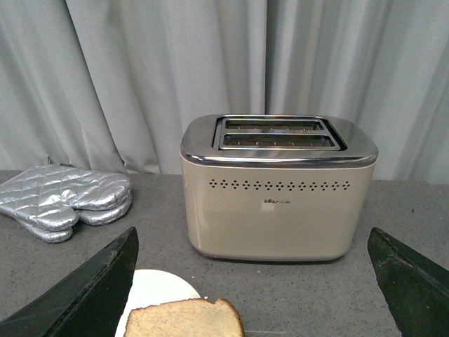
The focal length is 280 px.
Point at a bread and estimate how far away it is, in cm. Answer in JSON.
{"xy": [195, 317], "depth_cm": 31.3}
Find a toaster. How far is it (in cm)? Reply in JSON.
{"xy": [276, 184], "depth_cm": 33.4}
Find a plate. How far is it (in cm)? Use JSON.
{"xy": [155, 287], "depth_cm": 36.9}
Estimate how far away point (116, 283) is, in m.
0.082
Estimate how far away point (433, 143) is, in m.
0.603
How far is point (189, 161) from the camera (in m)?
0.338
